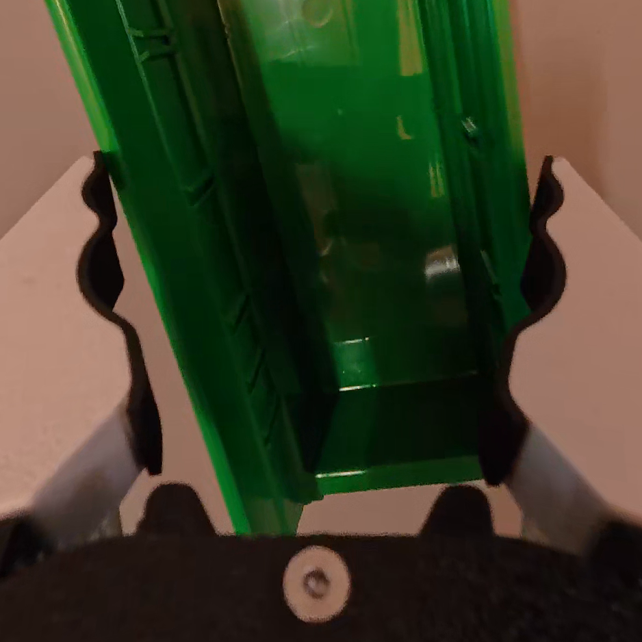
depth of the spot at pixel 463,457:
229 millimeters.
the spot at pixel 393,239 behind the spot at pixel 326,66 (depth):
34 millimeters.
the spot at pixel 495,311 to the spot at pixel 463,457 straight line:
74 millimeters.
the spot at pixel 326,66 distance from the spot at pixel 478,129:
71 millimeters.
